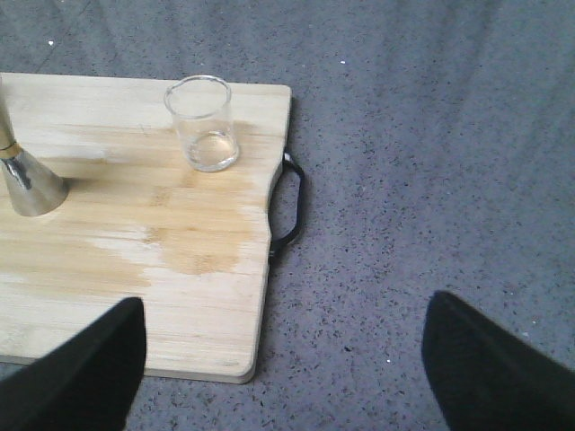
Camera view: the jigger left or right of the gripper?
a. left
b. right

a.

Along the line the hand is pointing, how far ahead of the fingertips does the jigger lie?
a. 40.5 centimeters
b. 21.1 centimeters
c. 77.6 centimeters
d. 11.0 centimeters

b.

